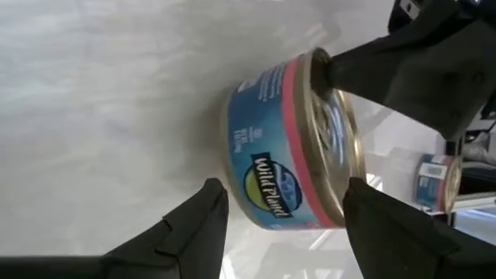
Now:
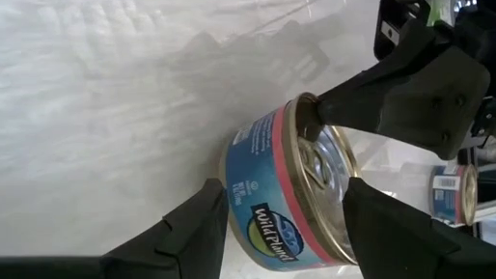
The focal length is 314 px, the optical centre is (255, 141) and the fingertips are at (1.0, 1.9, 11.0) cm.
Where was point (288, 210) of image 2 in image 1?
[292, 162]
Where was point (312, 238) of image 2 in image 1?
[312, 194]
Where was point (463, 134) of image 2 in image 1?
[472, 115]
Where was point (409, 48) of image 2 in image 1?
[430, 19]
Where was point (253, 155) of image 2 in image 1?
[260, 102]
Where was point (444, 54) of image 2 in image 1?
[467, 28]
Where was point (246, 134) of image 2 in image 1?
[254, 82]
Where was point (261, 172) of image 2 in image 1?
[267, 120]
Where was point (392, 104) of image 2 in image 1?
[404, 76]
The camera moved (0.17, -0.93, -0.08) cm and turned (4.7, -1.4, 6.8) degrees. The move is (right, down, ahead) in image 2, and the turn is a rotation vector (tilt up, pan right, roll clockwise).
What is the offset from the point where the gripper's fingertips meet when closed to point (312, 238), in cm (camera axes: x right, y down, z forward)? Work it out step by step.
In image 1: (312, 194)
Lens distortion: small
Without the rotation = (312, 194) rotated by (-4.7, 1.4, -6.8) degrees = (329, 213)
Disparity in y = 213 - 238 = -25 px
Pixels from centre = 213 - 141 = 72 px
Depth = (focal length * move down - pixels from centre * move ahead) / disparity = (314 * (-0.93) - 72 * (-0.08)) / (-25) = (-292.02 - (-5.76)) / (-25) = -286.26 / (-25) = 11.5 cm
Right of the camera = (x - centre x) * depth / focal length = (312 - 255) * 11.5 / 314 = 2.1 cm
Down from the camera = (y - centre y) * depth / focal length = (238 - 141) * 11.5 / 314 = 3.6 cm
Offset = (right, down, depth) - fingertips = (2.1, 3.6, 11.5) - (1.0, 1.9, 11.0) = (1.1, 1.7, 0.5) cm
Would closing now pinch that exact spot? maybe
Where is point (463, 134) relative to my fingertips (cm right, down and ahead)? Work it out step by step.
In image 1: (472, 115)
Lens distortion: small
Without the rotation = (472, 115) rotated by (-4.7, 1.4, -6.8) degrees = (479, 114)
Disparity in y = 114 - 134 = -20 px
Pixels from centre = 114 - 141 = -27 px
Depth = (focal length * move down - pixels from centre * move ahead) / disparity = (314 * (-0.93) - (-27) * (-0.08)) / (-20) = (-292.02 - 2.16) / (-20) = -294.18 / (-20) = 14.7 cm
Right of the camera: about 9.9 cm
Down from the camera: about -0.3 cm
Offset = (right, down, depth) - fingertips = (9.9, -0.3, 14.7) - (1.0, 1.9, 11.0) = (8.9, -2.2, 3.7) cm
Would closing now pinch that exact spot? no
